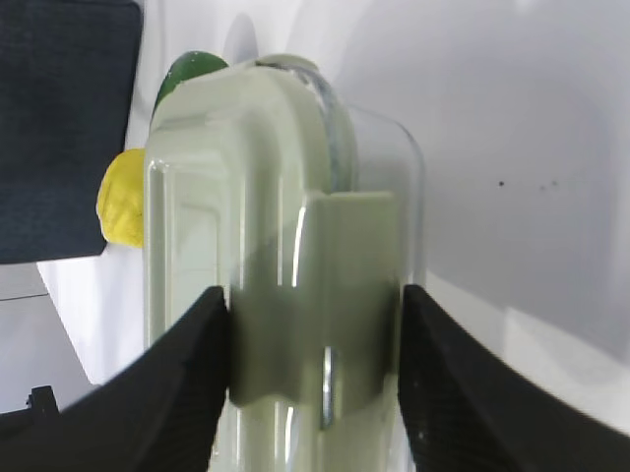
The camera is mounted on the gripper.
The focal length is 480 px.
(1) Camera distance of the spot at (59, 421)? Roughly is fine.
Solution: Close to 0.07 m.
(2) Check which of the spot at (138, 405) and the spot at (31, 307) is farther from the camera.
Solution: The spot at (31, 307) is the more distant one.
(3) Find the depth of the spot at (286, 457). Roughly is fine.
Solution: Maybe 0.10 m.
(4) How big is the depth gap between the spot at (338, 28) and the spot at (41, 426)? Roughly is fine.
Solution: Depth difference is 0.10 m.
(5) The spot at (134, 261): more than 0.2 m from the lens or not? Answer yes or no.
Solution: Yes.
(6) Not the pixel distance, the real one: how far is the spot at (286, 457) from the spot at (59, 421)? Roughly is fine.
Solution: Straight line: 0.05 m.
